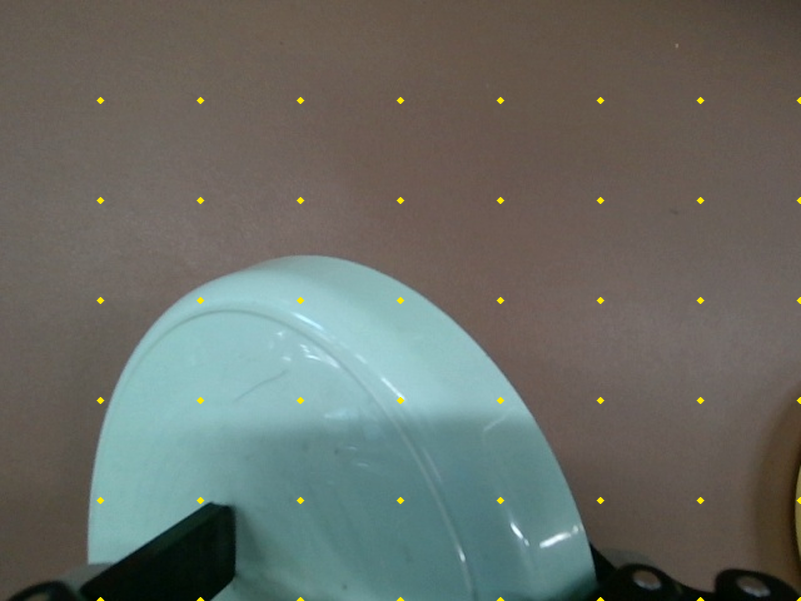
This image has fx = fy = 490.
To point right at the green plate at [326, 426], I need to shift 6 mm to the left and 41 mm up.
